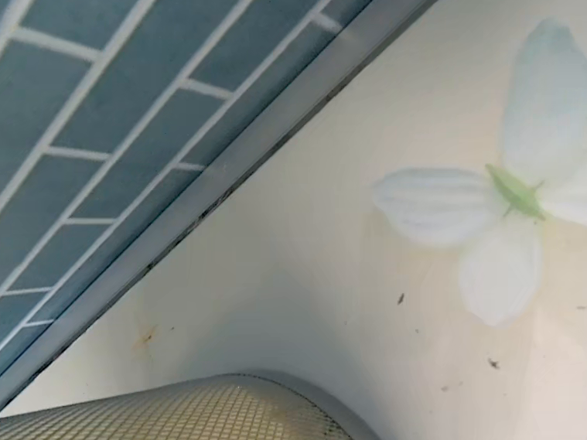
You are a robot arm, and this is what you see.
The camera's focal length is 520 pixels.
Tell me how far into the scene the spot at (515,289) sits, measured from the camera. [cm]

21.2

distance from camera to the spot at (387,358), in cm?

24.5

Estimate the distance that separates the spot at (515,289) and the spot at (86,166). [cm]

22.8

